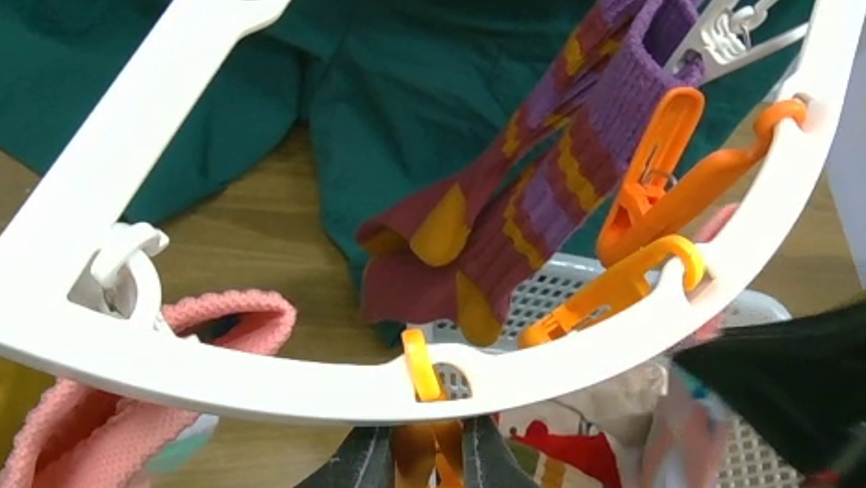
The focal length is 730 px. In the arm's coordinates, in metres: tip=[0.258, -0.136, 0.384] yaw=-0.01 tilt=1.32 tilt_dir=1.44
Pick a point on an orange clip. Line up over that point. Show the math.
Orange clip: pixel (421, 483)
Spot straight below the gripper: (431, 427)
Offset right in the image ~ -0.002 m
Offset up in the image ~ -0.012 m
Image right, in the arm's axes = (cos(yaw), sin(yaw)) = (cos(-0.01), sin(-0.01)) = (1.000, -0.010)
Image up, in the arm's axes = (-sin(yaw), cos(yaw)) = (0.010, 1.000)
Move = offset right * image right + offset up * image up = -0.002 * (1.000, -0.010) + (-0.012) * (0.010, 1.000) = (-0.002, -0.012) m
New position = tip + move = (0.258, -0.136) + (-0.002, -0.012) = (0.256, -0.148) m
Length of the move = sqrt((-0.002)**2 + (-0.012)**2) = 0.012 m
Lined up before moving (within 0.02 m)? 0.012 < 0.02, so yes
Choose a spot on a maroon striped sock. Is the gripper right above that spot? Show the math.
Maroon striped sock: pixel (533, 225)
Spot straight below the gripper: (431, 427)
Offset right in the image ~ 0.089 m
Offset up in the image ~ 0.131 m
Image right, in the arm's axes = (cos(yaw), sin(yaw)) = (cos(-0.01), sin(-0.01)) = (1.000, -0.010)
Image up, in the arm's axes = (-sin(yaw), cos(yaw)) = (0.010, 1.000)
Move = offset right * image right + offset up * image up = 0.089 * (1.000, -0.010) + 0.131 * (0.010, 1.000) = (0.090, 0.130) m
New position = tip + move = (0.258, -0.136) + (0.090, 0.130) = (0.348, -0.006) m
Length of the move = sqrt(0.090**2 + 0.130**2) = 0.158 m
Lined up (within 0.02 m)? 0.158 >= 0.02, so no
